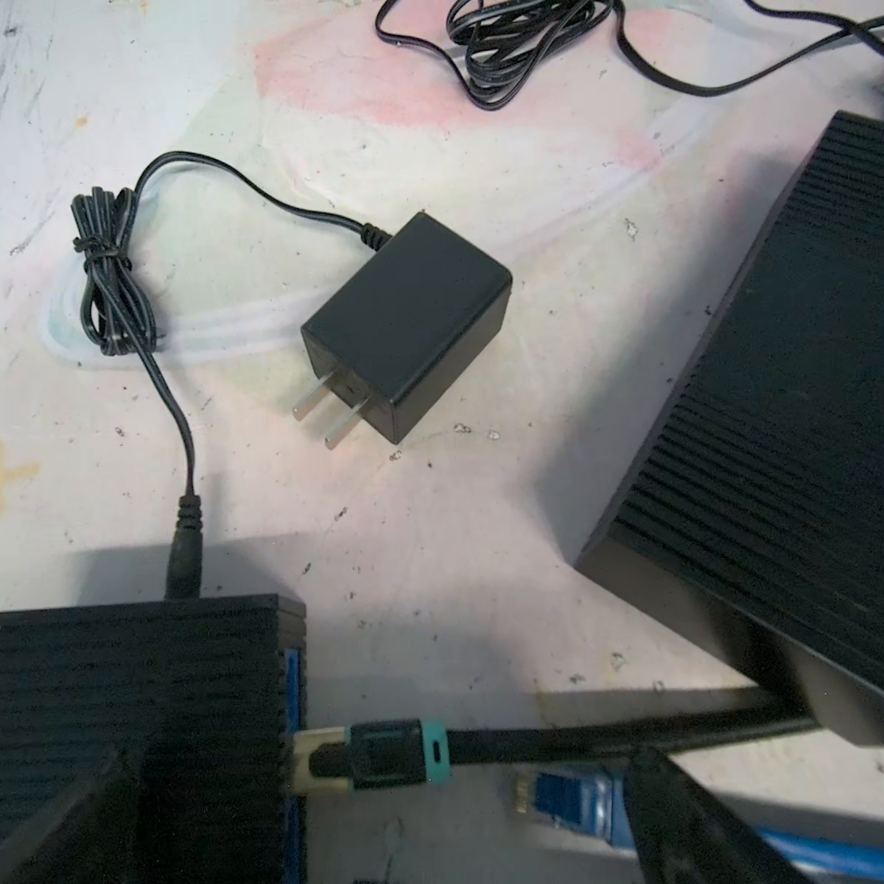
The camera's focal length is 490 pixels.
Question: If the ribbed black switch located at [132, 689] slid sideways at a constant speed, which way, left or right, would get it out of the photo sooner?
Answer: Left.

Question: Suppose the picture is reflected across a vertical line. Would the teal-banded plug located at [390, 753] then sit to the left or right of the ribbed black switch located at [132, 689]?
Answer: Left.

